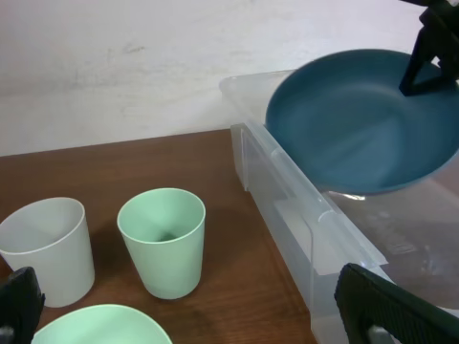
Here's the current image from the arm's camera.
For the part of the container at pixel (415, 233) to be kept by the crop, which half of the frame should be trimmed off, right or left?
left
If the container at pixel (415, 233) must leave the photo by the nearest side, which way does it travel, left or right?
right
